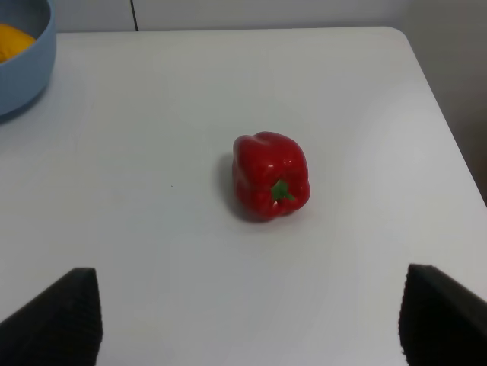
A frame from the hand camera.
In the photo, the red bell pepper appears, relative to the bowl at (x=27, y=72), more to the right.
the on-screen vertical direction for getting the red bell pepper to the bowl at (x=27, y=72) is up
